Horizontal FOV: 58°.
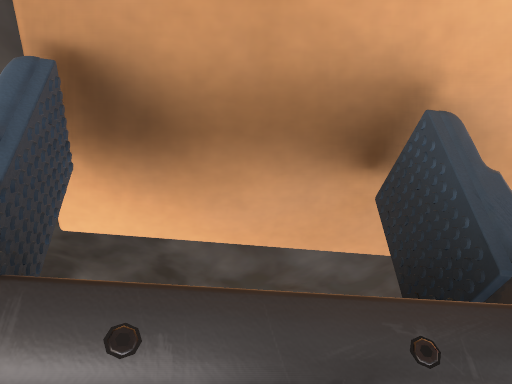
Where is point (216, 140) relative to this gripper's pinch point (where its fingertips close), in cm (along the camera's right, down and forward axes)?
(-0.8, -0.1, 1.4)

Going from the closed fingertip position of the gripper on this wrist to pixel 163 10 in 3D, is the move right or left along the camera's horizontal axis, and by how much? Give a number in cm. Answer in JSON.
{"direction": "left", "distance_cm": 1.8}

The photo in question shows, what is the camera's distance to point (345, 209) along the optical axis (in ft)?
0.57

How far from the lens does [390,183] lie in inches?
5.56

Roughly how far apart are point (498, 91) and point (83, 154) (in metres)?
0.13

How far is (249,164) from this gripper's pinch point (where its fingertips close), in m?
0.02

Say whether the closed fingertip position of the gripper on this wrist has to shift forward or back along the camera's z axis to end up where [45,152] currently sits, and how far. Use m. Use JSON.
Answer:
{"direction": "back", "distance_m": 0.026}

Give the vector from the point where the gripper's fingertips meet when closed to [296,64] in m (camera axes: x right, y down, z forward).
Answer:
(0.015, -0.020, -0.006)

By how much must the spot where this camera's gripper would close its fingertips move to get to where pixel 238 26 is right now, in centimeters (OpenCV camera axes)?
(0.0, -2.7, -1.5)

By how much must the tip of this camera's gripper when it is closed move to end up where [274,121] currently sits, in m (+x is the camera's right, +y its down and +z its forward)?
(0.010, -0.007, 0.009)

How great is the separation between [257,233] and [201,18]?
0.300ft

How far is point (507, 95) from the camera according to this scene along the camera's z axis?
0.14 metres

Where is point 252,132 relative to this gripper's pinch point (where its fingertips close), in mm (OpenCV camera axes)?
(3, -4, 12)

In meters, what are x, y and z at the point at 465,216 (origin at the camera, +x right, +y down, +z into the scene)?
(0.047, 0.005, 0.102)

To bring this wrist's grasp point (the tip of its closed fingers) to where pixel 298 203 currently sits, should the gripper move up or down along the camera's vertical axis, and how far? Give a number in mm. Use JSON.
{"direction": "down", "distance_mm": 19}

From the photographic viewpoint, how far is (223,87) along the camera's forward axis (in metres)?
0.13

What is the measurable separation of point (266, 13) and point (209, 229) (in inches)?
3.54

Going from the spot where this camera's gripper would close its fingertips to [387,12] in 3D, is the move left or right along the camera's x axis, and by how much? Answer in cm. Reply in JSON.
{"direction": "right", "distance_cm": 3.7}

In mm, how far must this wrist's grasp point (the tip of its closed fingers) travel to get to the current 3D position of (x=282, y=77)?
21

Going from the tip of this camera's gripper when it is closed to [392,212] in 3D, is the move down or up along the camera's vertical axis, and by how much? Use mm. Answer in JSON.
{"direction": "down", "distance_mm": 21}
